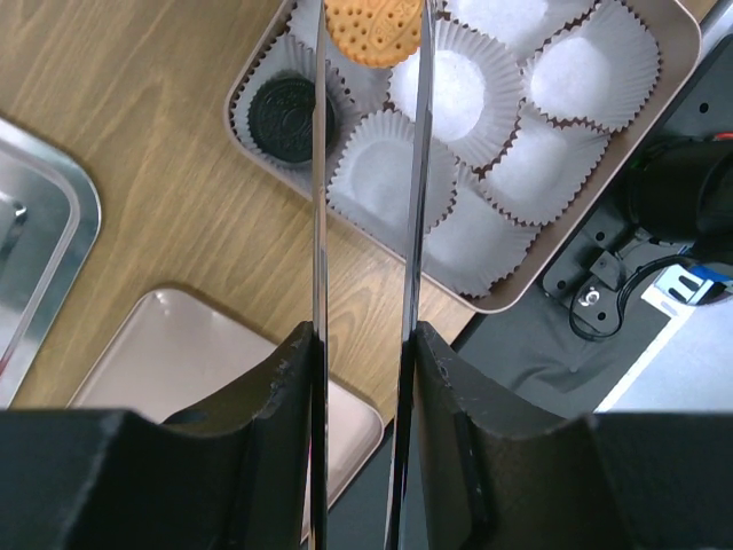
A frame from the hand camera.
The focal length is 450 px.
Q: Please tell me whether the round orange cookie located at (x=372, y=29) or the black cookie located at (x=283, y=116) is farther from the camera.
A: The black cookie
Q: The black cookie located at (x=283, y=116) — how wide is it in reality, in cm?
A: 3.4 centimetres
